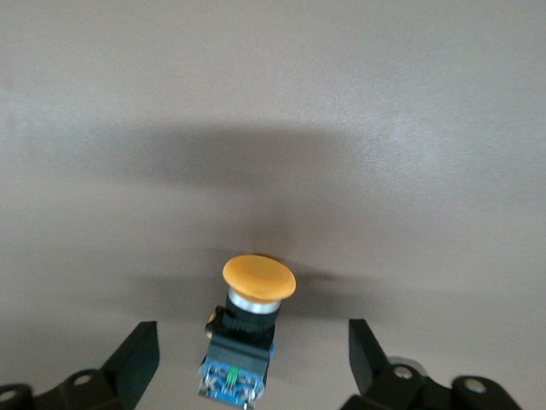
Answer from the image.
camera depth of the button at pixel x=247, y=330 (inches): 6.7
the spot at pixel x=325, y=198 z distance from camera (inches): 7.1
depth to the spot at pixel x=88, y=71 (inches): 7.1
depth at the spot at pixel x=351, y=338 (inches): 5.6
